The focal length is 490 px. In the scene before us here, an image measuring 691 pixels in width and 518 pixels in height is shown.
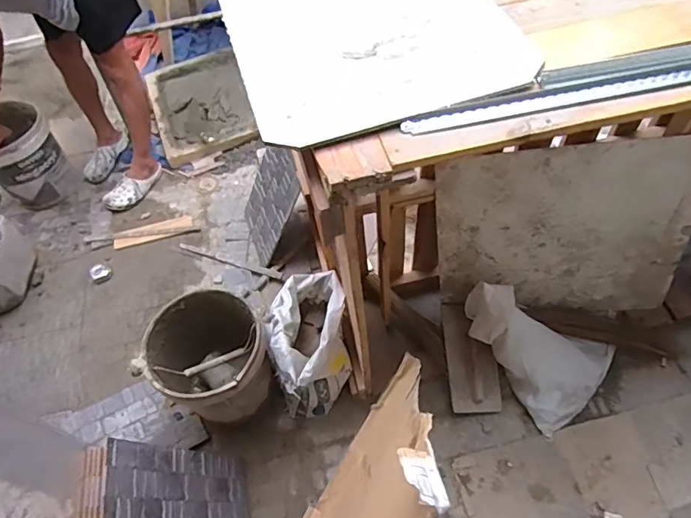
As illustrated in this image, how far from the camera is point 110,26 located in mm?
1610

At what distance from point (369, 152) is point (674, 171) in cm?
85.3

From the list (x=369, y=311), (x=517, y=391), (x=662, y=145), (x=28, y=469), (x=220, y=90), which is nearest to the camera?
(x=28, y=469)

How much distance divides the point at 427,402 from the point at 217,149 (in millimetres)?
1305

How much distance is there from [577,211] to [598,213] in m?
0.051

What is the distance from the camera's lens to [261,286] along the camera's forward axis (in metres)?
1.668

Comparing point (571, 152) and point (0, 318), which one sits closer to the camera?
point (571, 152)

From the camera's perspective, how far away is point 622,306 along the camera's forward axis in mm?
1447

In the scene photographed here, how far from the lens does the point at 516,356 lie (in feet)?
4.277

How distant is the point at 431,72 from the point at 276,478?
3.643 feet

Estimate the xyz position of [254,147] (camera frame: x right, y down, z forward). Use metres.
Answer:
(-0.372, -0.456, 2.020)

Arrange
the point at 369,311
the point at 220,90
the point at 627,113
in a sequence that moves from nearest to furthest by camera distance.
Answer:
the point at 627,113
the point at 369,311
the point at 220,90

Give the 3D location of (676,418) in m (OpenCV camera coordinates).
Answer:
(0.901, 0.434, 1.313)

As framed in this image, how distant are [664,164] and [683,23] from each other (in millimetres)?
415

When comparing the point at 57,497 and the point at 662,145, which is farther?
the point at 662,145

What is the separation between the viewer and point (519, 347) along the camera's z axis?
1294 millimetres

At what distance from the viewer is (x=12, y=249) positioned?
66.03 inches

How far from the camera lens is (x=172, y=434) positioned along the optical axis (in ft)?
4.564

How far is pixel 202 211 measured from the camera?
188.6 cm

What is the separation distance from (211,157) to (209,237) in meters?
0.390

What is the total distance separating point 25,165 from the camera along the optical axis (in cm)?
177.2

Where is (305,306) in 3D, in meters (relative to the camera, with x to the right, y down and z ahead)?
(-0.118, 0.142, 1.462)
